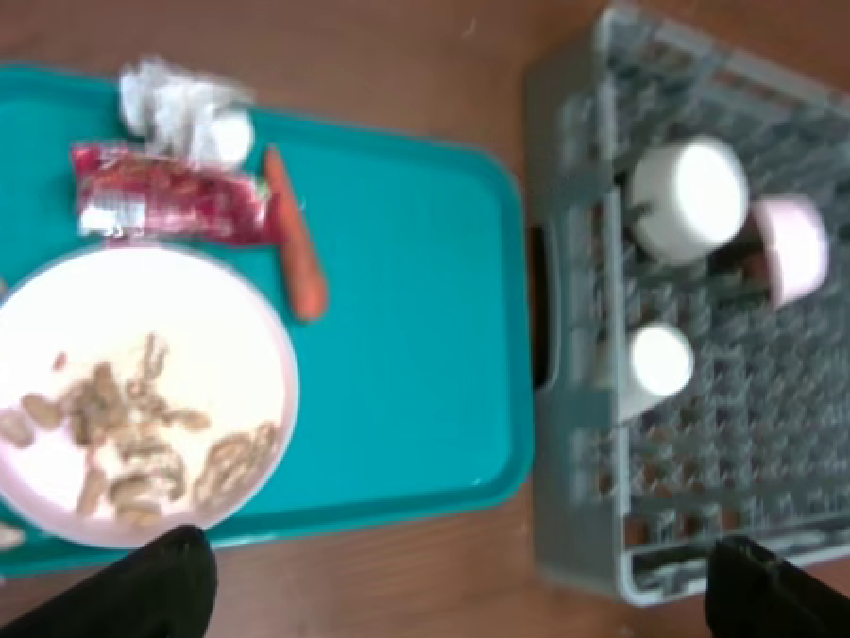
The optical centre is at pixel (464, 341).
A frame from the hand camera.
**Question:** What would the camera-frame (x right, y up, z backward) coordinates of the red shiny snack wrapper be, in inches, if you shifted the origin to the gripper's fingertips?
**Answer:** (-8.0, 5.0, -11.7)

